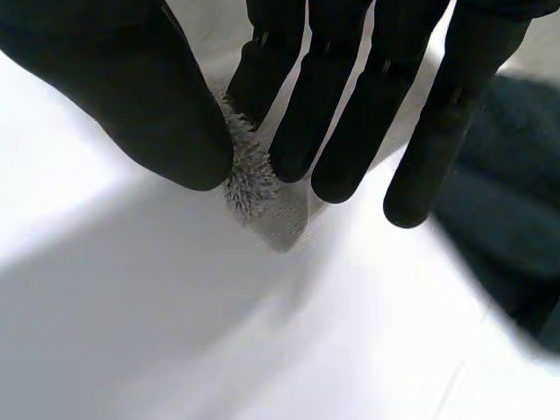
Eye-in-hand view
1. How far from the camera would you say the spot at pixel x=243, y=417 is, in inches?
The depth is 8.3 inches.
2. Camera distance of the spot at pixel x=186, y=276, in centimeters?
22.2 centimeters, roughly.
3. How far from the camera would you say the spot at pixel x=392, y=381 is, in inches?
Somewhere near 9.8 inches.
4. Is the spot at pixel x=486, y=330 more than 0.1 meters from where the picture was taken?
Yes.
